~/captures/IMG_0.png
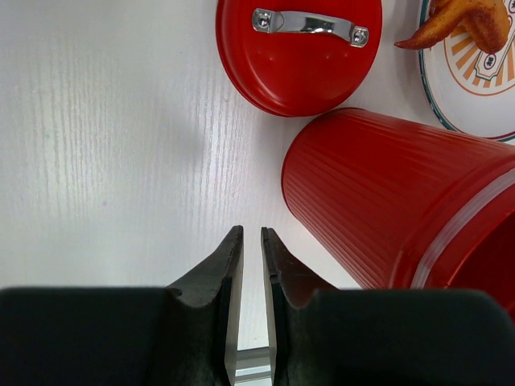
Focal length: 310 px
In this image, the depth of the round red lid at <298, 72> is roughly 19 cm.
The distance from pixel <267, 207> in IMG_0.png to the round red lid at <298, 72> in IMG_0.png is 10 cm.
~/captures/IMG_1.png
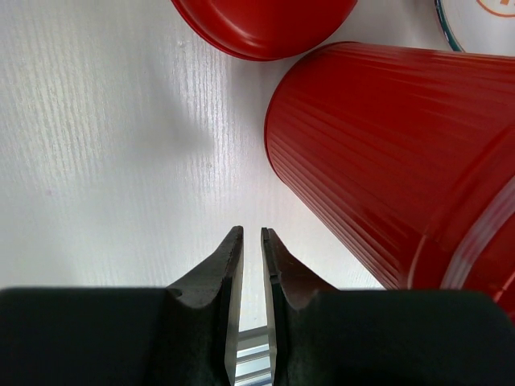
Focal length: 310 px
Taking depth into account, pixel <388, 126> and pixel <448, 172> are 3 cm apart.
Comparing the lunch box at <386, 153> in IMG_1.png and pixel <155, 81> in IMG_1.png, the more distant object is pixel <155, 81> in IMG_1.png.
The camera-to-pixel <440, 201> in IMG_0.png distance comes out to 12 cm.
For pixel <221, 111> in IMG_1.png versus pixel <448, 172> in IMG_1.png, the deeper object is pixel <221, 111> in IMG_1.png.
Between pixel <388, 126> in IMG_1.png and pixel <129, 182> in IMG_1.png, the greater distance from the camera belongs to pixel <129, 182> in IMG_1.png.
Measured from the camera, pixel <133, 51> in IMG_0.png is 18 cm away.
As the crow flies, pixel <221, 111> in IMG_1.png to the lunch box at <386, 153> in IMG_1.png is 11 cm.
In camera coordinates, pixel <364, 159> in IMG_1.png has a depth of 11 cm.
